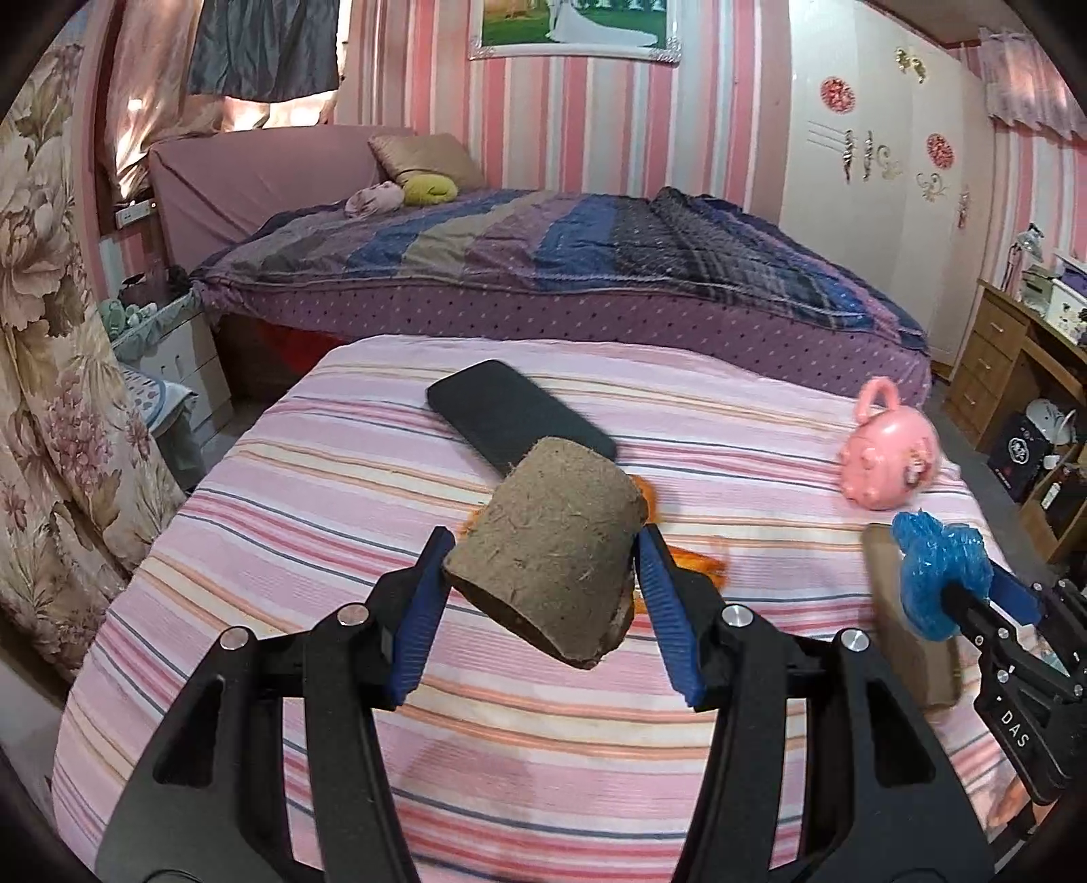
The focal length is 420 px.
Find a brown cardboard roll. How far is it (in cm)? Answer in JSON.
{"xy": [545, 559], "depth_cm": 10.0}
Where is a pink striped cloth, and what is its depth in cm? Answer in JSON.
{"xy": [530, 767], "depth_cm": 13.7}
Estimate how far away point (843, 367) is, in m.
0.723
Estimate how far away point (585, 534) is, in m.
0.106
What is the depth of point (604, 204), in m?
1.547
